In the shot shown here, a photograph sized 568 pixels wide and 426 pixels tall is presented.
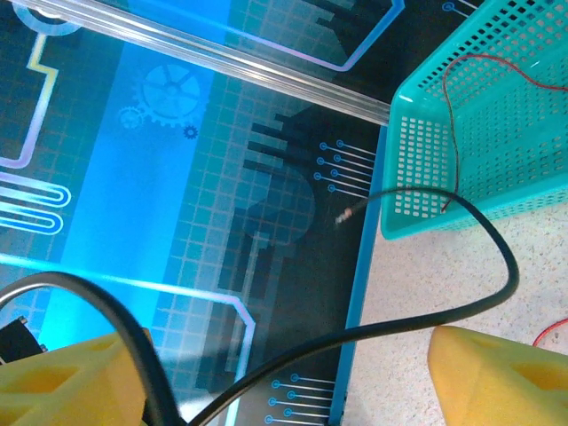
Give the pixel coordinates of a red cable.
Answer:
[499,59]

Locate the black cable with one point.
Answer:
(426, 319)

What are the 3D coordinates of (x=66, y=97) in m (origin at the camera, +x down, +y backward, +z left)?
(-0.235, -0.677, 0.432)

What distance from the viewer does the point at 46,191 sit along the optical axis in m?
0.655

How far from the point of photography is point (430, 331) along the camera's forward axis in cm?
50.7

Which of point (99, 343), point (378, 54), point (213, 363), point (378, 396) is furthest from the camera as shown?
point (213, 363)

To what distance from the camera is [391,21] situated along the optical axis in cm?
57.0

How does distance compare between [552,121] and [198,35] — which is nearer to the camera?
[552,121]

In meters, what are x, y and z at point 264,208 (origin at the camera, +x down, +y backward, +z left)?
(-0.018, -0.760, 0.046)

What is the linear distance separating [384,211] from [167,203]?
436mm

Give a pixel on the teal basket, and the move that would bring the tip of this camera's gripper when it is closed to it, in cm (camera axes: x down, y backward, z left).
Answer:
(479, 151), offset (-12.8, -40.2, -27.8)

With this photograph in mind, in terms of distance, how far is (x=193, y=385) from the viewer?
693 mm

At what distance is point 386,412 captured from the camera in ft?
1.834

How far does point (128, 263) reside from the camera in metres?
0.683

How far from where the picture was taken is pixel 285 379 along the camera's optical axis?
2.427 feet

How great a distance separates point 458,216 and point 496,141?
18.5cm

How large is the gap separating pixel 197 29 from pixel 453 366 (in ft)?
2.549

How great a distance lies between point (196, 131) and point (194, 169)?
0.081 metres

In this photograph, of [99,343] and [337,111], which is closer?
[99,343]

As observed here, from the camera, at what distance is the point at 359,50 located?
660mm
